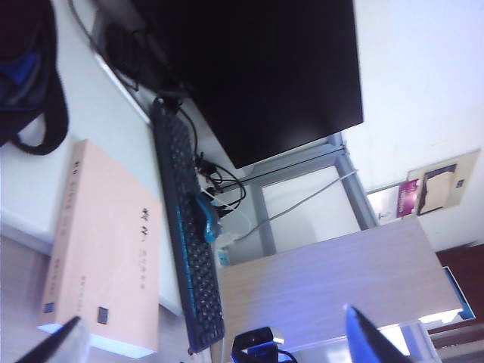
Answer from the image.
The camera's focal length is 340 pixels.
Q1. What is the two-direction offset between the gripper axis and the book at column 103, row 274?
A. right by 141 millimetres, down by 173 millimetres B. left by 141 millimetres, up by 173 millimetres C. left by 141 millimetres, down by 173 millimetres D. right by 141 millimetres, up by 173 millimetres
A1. C

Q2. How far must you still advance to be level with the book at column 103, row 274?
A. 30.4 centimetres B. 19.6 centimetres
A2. B

